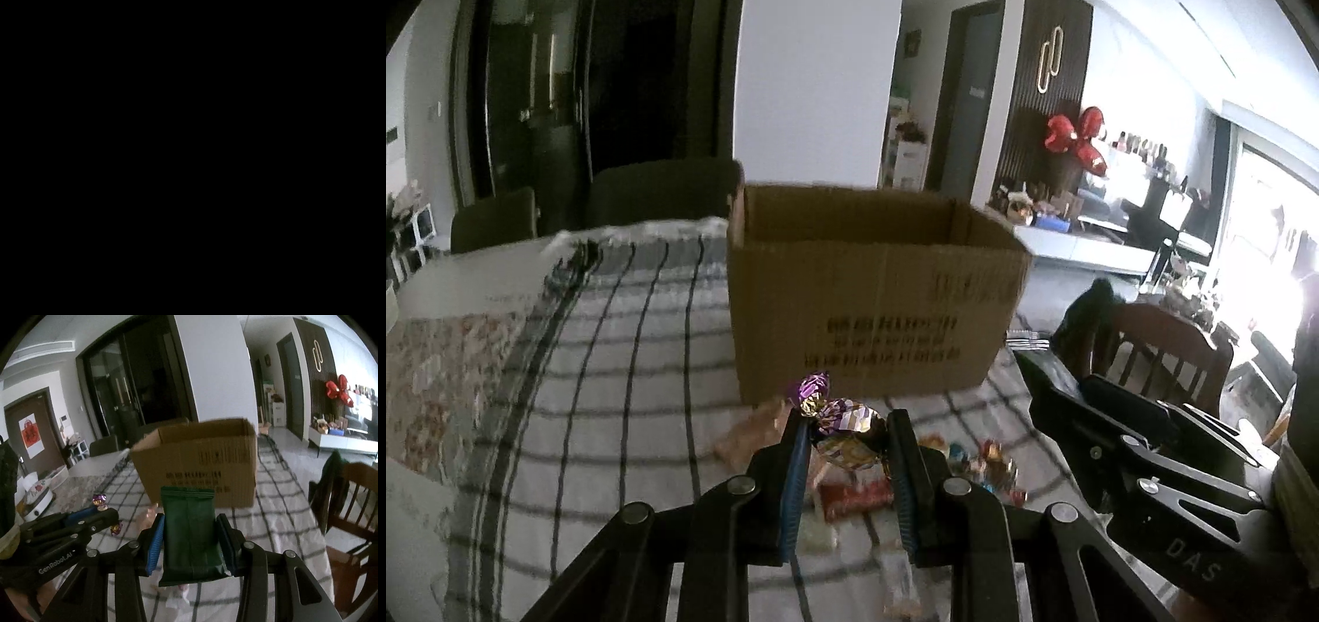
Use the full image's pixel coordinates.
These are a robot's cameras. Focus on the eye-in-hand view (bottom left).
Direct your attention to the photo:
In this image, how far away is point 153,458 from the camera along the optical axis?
0.254m

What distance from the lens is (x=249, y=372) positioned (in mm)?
1000

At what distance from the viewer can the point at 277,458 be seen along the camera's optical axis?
15.97 inches

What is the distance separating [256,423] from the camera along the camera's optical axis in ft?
4.173

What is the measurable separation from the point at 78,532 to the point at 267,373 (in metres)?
4.589

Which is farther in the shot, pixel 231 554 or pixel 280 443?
pixel 280 443

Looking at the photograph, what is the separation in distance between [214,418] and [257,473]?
1.127 metres

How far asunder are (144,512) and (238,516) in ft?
0.609

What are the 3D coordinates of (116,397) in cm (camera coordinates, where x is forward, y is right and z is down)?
(149.7, -96.8, -104.1)

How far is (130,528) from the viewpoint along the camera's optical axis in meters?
0.293

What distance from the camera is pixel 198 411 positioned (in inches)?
52.29

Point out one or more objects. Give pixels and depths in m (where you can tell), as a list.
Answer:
- dark green snack packet [190,535]: 0.104 m
- wooden chair [357,473]
- cardboard box [200,461]: 0.237 m

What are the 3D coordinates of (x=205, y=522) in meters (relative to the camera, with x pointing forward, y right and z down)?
(0.112, 0.011, 0.036)

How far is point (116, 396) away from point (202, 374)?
1.136 meters

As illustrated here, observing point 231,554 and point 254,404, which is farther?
point 254,404

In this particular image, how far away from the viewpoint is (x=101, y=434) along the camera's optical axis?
6.000 feet

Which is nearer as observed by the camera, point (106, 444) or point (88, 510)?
point (88, 510)

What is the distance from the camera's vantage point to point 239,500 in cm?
26.9
